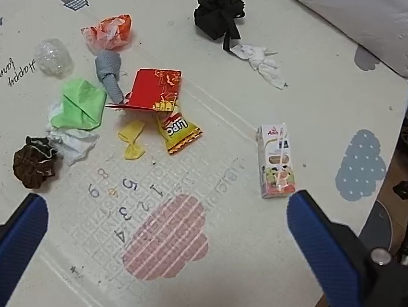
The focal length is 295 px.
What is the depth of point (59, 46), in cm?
55.1
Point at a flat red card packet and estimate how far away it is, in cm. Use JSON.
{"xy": [155, 89], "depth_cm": 53.7}
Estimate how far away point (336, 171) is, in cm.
47.9
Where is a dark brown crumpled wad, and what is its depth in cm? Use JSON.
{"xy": [34, 161], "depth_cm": 43.6}
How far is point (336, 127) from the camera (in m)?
0.517
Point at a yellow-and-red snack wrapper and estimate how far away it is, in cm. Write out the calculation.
Position in the image: (178, 134)
Opposite edges: (173, 113), (186, 146)
Span in pixels = sqrt((186 - 173)**2 + (146 - 113)**2) = 35 px
Physical span ~ 6.1 cm
Distance from the camera = focal length * physical span / span in pixels = 295 * 6.1 / 35 = 51.4 cm
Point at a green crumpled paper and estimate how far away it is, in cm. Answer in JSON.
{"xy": [80, 104], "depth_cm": 52.0}
